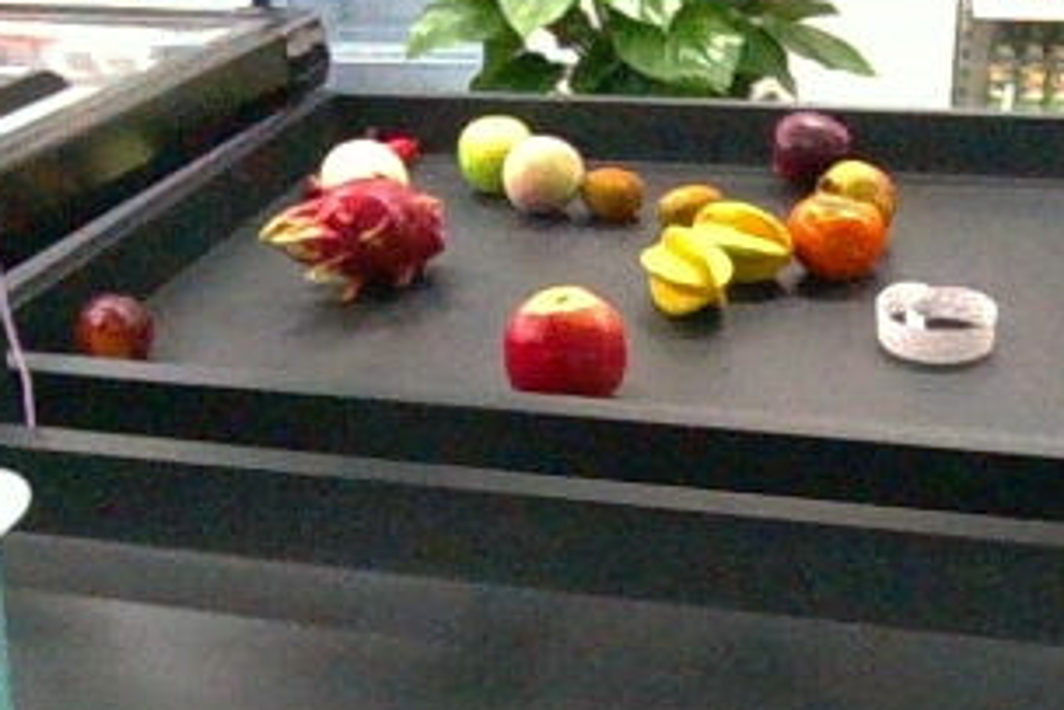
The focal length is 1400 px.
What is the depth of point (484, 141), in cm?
149.7
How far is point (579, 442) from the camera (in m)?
0.944
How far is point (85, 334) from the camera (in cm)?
114.1
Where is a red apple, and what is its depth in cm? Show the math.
Pixel: (565, 330)
Edge pixels: (505, 341), (624, 341)
Apparent span = 624 - 505 = 119 px
Actual span ≈ 9.1 cm
Distance = focal length * actual span / apparent span = 1400 * 9.1 / 119 = 107.1 cm
